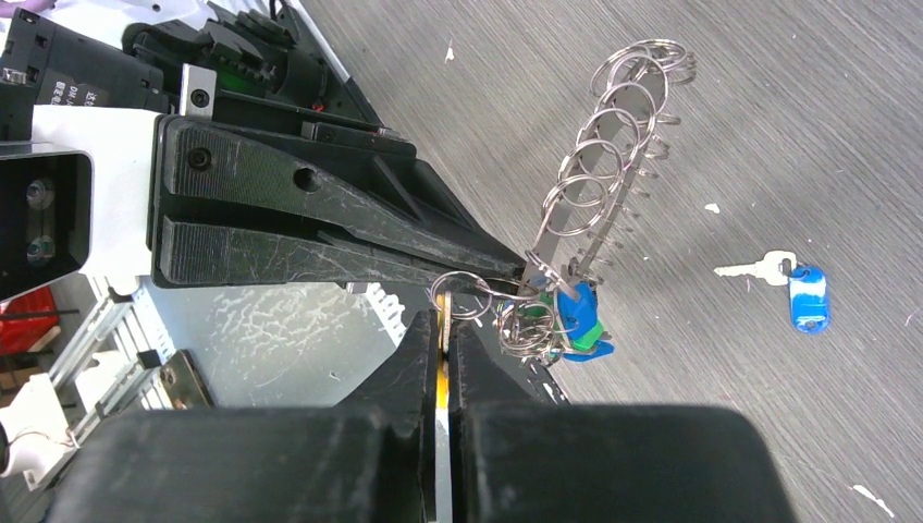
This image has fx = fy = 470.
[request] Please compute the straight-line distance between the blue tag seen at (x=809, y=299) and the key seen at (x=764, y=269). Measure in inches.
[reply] About 1.4 inches
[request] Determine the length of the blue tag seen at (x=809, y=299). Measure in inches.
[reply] About 2.0 inches
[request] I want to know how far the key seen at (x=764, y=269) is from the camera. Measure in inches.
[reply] About 13.8 inches
